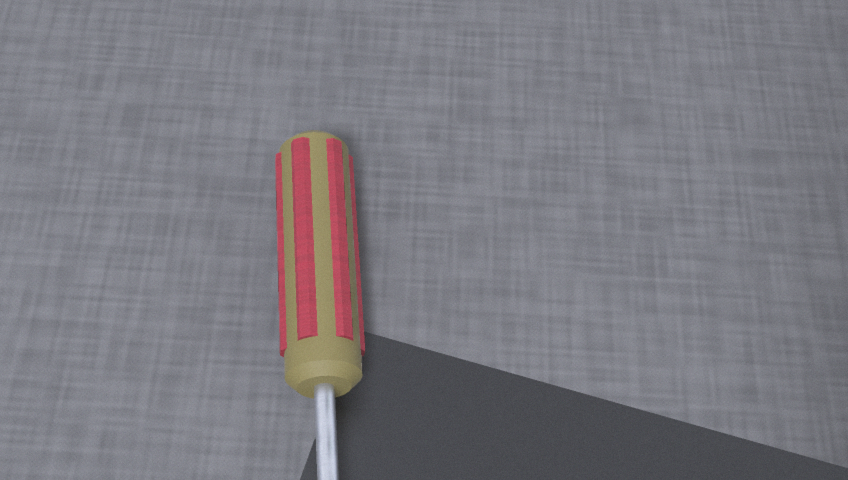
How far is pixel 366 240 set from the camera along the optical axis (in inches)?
14.26

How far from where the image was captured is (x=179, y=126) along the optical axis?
380mm

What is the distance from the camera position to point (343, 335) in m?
0.322

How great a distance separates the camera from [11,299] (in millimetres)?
346

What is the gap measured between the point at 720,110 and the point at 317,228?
0.461 ft

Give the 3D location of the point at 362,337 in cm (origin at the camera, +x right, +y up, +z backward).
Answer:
(-1.6, -2.6, -33.2)

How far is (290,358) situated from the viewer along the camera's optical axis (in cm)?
32.2

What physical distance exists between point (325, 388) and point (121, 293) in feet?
0.228

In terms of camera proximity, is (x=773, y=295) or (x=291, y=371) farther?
(x=773, y=295)

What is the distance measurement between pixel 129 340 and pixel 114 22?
0.379 feet

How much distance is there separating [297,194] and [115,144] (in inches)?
2.68

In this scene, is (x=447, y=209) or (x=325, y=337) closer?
(x=325, y=337)

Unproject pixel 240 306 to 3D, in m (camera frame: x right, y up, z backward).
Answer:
(-0.052, -0.019, -0.349)

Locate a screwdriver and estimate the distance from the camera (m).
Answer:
(319,279), 0.330 m

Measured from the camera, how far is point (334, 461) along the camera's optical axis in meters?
0.312

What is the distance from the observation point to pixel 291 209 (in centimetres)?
34.4

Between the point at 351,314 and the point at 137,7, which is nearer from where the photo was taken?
the point at 351,314

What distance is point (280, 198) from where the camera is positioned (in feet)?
1.150
